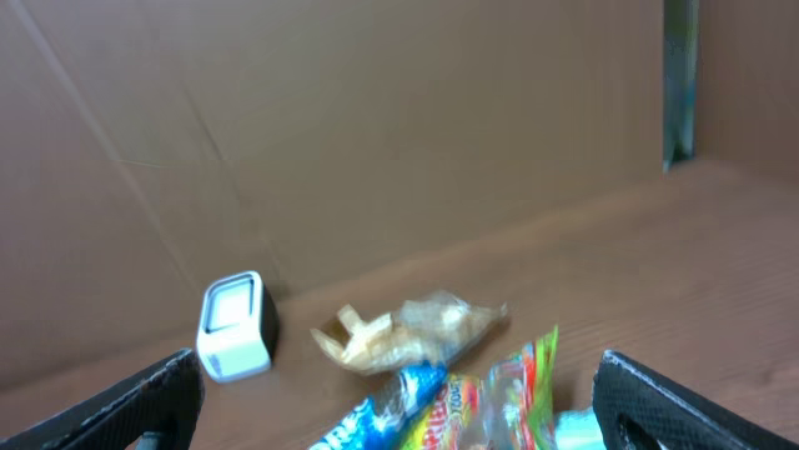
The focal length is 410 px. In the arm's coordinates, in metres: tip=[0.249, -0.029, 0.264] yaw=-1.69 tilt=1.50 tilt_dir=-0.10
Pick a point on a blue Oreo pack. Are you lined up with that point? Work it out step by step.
Blue Oreo pack: pixel (376, 424)
Going straight down, the gripper lands: below the picture
Offset right in the picture ≈ -0.100 m
Offset up in the picture ≈ 0.175 m
Picture right, in the arm's axes = (cos(yaw), sin(yaw)) = (cos(-1.69), sin(-1.69)) = (-0.119, -0.993)
Picture up, in the arm's axes = (-sin(yaw), cos(yaw)) = (0.993, -0.119)
Move = offset right × picture right + offset up × picture up = -0.100 × (-0.119, -0.993) + 0.175 × (0.993, -0.119) = (0.186, 0.078) m
New position = tip + move = (0.249, -0.029) + (0.186, 0.078) = (0.435, 0.049) m
Length of the move = √(0.186² + 0.078²) = 0.202 m
Lined up (within 0.02 m)? 0.202 ≥ 0.02, so no
